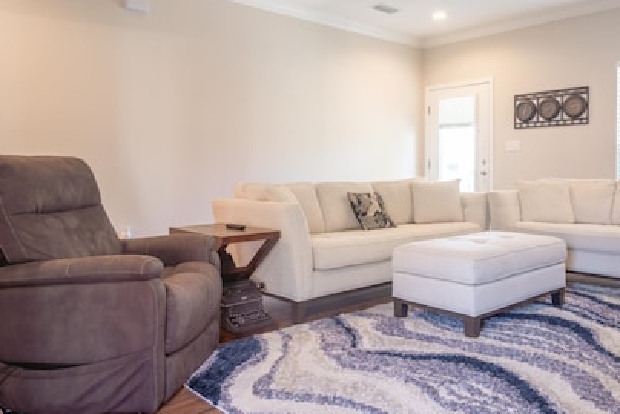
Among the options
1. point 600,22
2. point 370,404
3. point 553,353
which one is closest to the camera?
point 370,404

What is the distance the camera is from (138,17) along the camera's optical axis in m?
4.42

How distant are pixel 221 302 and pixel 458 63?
4724mm

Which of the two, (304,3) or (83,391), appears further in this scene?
(304,3)

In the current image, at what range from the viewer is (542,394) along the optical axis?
79.5 inches

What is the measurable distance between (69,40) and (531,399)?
4.00 metres

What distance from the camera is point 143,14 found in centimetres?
443

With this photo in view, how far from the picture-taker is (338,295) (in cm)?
353

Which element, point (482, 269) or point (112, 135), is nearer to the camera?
point (482, 269)

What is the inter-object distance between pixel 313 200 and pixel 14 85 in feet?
7.51

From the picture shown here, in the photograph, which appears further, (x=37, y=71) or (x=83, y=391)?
(x=37, y=71)

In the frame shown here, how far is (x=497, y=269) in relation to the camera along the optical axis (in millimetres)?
2850

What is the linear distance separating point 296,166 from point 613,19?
3594 mm

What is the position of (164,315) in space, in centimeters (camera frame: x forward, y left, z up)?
(210, 57, -43)

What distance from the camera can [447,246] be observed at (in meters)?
3.04

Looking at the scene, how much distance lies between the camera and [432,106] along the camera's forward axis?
6.71m

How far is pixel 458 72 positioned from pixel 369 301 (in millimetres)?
3847

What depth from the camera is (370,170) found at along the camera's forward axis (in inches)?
247

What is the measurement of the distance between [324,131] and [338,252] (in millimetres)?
2669

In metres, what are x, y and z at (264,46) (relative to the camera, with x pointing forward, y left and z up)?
(5.21, 0.44, 1.62)

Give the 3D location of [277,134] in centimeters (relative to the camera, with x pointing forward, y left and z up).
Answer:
(533, 33, 75)

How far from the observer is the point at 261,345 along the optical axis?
2769 mm

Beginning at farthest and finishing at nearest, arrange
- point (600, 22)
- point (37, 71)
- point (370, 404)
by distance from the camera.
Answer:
point (600, 22)
point (37, 71)
point (370, 404)
